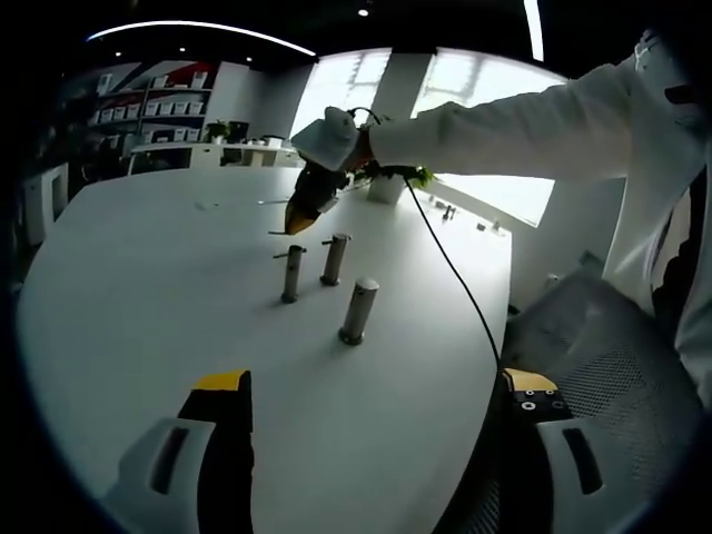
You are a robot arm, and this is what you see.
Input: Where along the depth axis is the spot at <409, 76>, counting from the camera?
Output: 2.10m
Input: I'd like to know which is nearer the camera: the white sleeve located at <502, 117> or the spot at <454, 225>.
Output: The white sleeve located at <502, 117>
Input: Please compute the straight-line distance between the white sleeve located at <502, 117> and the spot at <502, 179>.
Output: 2.23m
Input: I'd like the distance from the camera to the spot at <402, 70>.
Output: 2.13m
